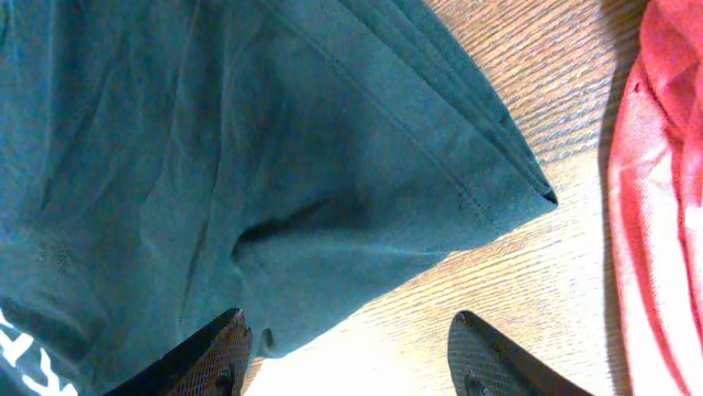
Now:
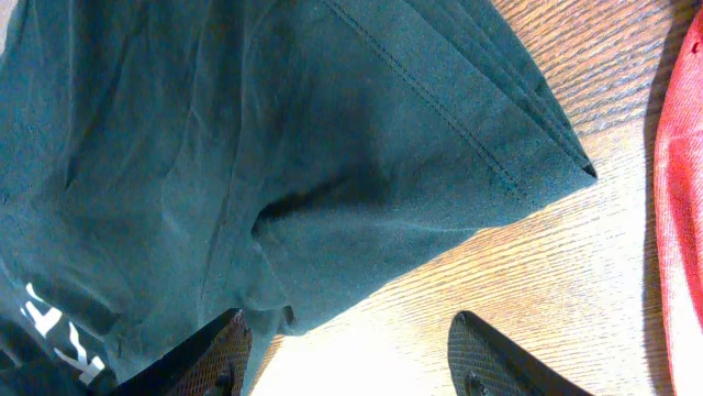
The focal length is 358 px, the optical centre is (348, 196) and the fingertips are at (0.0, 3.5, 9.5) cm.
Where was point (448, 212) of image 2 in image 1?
[421, 236]
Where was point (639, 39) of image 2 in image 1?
[590, 77]
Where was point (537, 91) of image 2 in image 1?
[501, 123]
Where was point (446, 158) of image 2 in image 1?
[418, 185]
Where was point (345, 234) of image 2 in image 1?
[323, 258]
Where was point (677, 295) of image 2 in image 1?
[633, 312]
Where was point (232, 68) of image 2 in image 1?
[212, 96]
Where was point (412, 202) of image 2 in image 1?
[387, 227]
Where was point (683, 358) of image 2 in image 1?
[642, 372]
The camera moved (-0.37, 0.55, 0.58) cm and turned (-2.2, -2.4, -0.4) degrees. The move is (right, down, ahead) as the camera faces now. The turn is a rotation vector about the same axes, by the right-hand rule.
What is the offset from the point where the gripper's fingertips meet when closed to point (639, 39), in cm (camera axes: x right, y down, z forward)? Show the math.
Same point in image 1: (590, 77)
Lens distortion: small
Corrected for the turn = (590, 77) rotated by (2.2, 2.4, 0.4) degrees = (617, 59)
Disparity in x = 617 - 639 = -22 px
Pixels from centre = 617 - 348 = 269 px
Depth = (focal length * move right - pixels from centre * move ahead) / disparity = (358 * (-0.37) - 269 * 0.58) / (-22) = (-132.46 - 156.02) / (-22) = -288.48 / (-22) = 13.1 cm
Right of the camera: about 10.8 cm
Down from the camera: about -5.9 cm
Offset = (right, down, depth) - fingertips = (10.8, -5.9, 13.1) - (0.0, 3.5, 9.5) = (10.8, -9.4, 3.6) cm
Between the fingers? no
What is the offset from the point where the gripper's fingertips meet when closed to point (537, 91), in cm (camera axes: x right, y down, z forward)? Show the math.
Same point in image 1: (501, 123)
Lens distortion: small
Corrected for the turn = (501, 123) rotated by (2.2, 2.4, 0.4) degrees = (521, 108)
Disparity in y = 108 - 91 = 17 px
Pixels from centre = 108 - 196 = -88 px
Depth = (focal length * move down - pixels from centre * move ahead) / disparity = (358 * 0.55 - (-88) * 0.58) / 17 = (196.9 - (-51.04)) / 17 = 247.94 / 17 = 14.6 cm
Right of the camera = (x - centre x) * depth / focal length = (537 - 348) * 14.6 / 358 = 7.7 cm
Down from the camera = (y - centre y) * depth / focal length = (91 - 196) * 14.6 / 358 = -4.3 cm
Offset = (right, down, depth) - fingertips = (7.7, -4.3, 14.6) - (0.0, 3.5, 9.5) = (7.7, -7.8, 5.1) cm
Between the fingers? no
